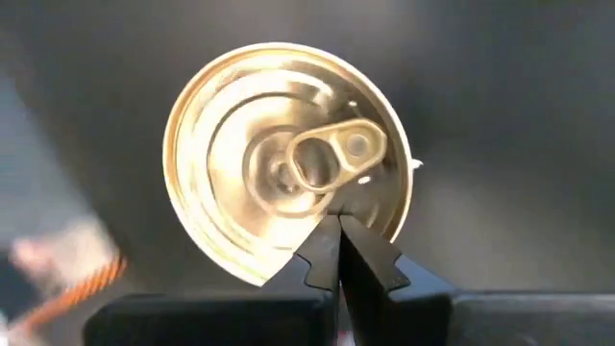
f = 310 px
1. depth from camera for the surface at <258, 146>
About 13.0 centimeters.
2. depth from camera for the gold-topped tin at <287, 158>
About 12.6 centimeters.
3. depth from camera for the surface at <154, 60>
About 12.4 centimeters.
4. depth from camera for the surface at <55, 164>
About 14.8 centimeters.
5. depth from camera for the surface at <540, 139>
About 11.5 centimeters.
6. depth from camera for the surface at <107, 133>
About 13.9 centimeters.
